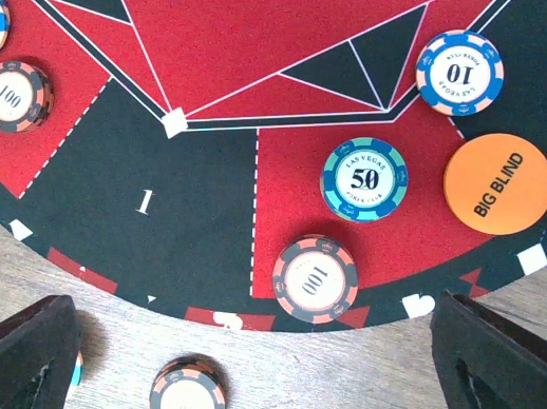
Pushing the orange disc seen at (498,181) rightward: does that bring it nearer the image centre? -> no
If a marble started at the blue disc seen at (458,67) and rolled straight toward the right edge of the photo, would it cross the photo's centre line? -> no
